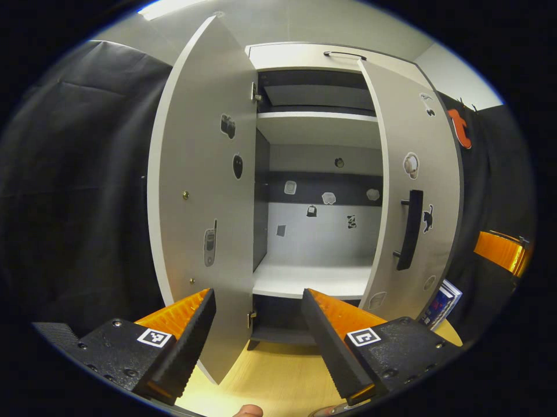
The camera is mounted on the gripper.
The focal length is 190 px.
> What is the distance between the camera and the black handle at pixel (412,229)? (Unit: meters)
Estimated at 0.19 m.
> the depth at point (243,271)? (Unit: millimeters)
I'd estimate 329 mm.
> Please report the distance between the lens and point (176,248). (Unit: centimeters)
That's 14 cm.
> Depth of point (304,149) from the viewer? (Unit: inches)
It's roughly 24 in from the lens.
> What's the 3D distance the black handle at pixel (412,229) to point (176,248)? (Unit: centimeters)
Looks like 27 cm.
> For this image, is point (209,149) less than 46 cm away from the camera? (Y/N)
Y
